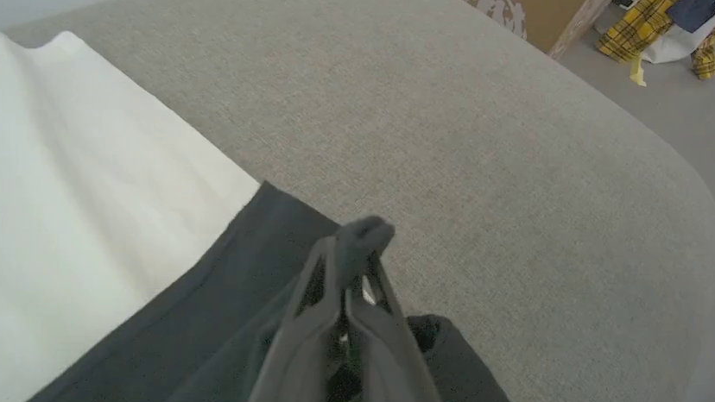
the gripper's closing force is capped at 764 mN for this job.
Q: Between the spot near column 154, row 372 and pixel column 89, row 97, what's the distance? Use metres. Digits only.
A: 0.176
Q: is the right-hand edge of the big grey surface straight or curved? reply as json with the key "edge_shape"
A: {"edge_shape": "curved"}
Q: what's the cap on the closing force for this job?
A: the closing force is capped at 764 mN.
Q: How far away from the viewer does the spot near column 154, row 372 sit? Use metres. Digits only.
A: 0.177
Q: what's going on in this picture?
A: a gripper is holding a bit of dark cloth over a grey woven-looking surface, with white fabric on the left and a cardboard box and yellow plaid cloth in the background.
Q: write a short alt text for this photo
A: a gripper pinching dark grey fabric above a grey textured surface, with white cloth alongside.
